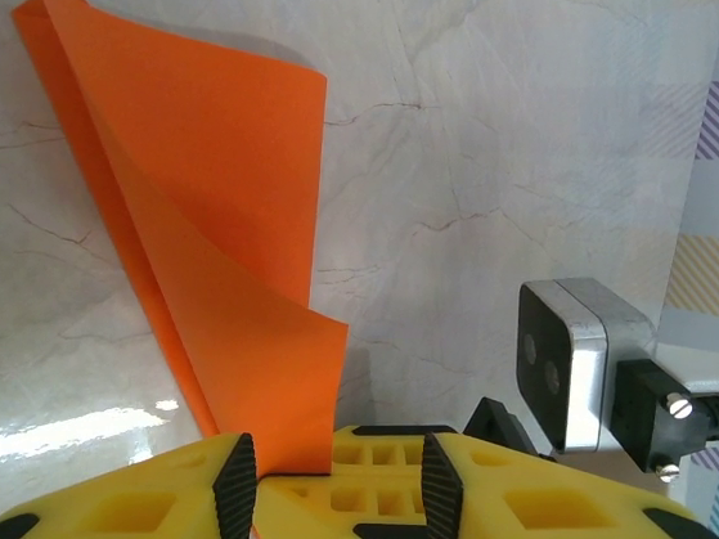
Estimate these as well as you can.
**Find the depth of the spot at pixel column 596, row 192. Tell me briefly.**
Roughly 0.348 meters from the viewpoint.

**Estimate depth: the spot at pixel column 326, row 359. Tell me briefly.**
0.142 meters, roughly.

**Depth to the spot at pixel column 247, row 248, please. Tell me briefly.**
That's 0.146 meters.

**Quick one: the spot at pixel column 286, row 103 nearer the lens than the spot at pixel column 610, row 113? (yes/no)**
yes

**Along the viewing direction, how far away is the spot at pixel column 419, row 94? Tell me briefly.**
Its depth is about 0.192 meters.

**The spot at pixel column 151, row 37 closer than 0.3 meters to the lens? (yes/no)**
yes

